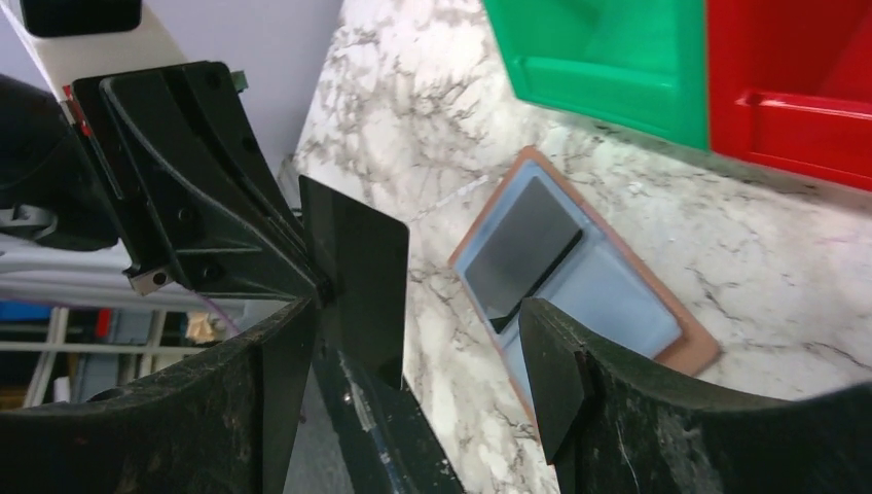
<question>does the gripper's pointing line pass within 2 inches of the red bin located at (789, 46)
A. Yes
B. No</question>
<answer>B. No</answer>
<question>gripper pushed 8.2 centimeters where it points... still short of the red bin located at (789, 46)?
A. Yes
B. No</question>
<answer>B. No</answer>
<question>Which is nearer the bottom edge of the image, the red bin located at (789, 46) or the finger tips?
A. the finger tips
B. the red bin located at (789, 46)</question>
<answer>A. the finger tips</answer>
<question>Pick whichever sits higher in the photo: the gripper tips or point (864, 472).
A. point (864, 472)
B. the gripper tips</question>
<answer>B. the gripper tips</answer>
